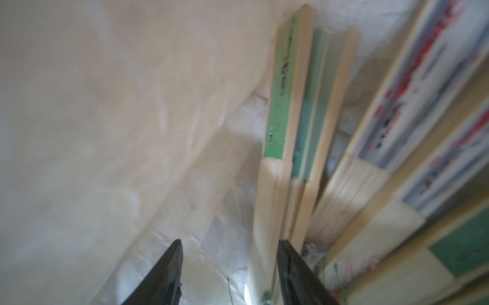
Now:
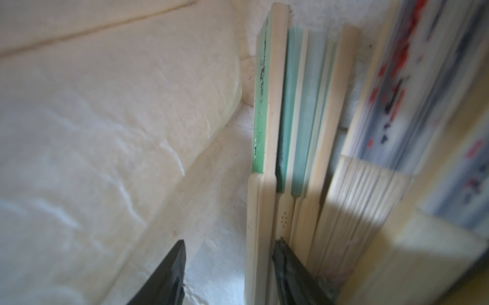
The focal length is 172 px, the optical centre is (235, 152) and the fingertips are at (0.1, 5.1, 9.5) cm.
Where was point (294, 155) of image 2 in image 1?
[308, 146]
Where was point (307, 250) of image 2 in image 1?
[307, 222]
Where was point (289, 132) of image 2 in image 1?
[306, 127]
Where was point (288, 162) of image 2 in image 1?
[304, 152]
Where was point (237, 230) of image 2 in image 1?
[242, 206]
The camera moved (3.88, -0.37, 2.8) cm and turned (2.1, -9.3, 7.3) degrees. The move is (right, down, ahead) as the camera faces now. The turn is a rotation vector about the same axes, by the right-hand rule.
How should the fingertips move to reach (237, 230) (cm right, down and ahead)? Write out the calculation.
Same point in image 1: (242, 206)
Lens distortion: small
With the camera's turn undone = (242, 206) rotated by (-2.1, 9.3, -7.3) degrees = (278, 211)
Parallax in x = 278 - 237 = 41 px
Pixels from centre = 278 - 235 = 43 px
Depth = (focal length * move right - pixels from centre * move ahead) / parallax = (172 * 3.88 - 43 * 2.8) / 41 = (667.36 - 120.4) / 41 = 546.96 / 41 = 13.3 cm
Right of the camera ~ 0.1 cm
Down from the camera ~ 5.6 cm
From the fingertips = (right, down, depth) - fingertips = (0.1, 5.6, 13.3) - (0.1, 5.1, 9.5) = (0.0, 0.5, 3.8) cm
Is that point where the fingertips would close? no
